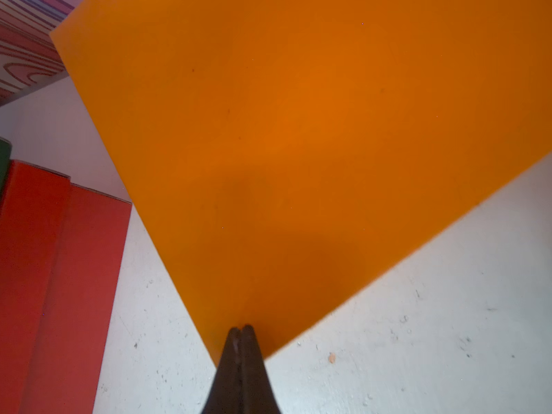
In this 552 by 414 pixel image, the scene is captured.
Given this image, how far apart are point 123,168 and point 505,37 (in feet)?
0.632

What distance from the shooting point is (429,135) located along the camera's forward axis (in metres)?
0.110

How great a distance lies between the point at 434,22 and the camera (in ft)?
0.383

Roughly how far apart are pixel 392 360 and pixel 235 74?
0.730 feet

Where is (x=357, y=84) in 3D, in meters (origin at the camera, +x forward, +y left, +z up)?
(0.117, -0.038, 0.055)

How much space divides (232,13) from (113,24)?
0.092 m

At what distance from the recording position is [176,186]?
4.76 inches

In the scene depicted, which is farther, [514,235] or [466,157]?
[514,235]

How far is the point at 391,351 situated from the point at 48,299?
0.947 ft

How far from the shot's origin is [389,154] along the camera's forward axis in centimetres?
11.1

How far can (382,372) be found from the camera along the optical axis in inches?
7.62

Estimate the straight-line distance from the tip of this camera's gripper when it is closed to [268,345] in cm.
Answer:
1.4

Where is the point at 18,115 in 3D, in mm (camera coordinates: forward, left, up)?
(302, 391, 130)

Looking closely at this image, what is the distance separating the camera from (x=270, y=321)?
10.5 cm

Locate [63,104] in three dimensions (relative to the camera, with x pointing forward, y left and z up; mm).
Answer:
(294, 305, 138)

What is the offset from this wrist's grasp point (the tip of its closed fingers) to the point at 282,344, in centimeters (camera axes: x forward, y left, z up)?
(0.9, -1.5, -0.6)

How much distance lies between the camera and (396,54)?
117 millimetres

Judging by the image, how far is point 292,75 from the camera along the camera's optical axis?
0.401 ft

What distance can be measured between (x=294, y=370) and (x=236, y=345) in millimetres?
149

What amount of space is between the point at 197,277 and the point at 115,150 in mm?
90

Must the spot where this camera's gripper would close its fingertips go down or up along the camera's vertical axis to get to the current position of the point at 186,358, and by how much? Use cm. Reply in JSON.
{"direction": "down", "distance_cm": 8.3}

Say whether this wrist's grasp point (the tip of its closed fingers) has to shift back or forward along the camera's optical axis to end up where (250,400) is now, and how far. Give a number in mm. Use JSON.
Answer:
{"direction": "back", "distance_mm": 34}

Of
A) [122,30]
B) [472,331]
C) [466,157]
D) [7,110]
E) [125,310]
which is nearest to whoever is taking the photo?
[466,157]

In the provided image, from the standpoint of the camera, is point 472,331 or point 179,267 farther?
point 472,331

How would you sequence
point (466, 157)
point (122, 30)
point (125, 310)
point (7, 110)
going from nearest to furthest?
point (466, 157)
point (122, 30)
point (125, 310)
point (7, 110)

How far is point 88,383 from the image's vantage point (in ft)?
0.713

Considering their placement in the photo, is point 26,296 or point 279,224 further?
point 26,296
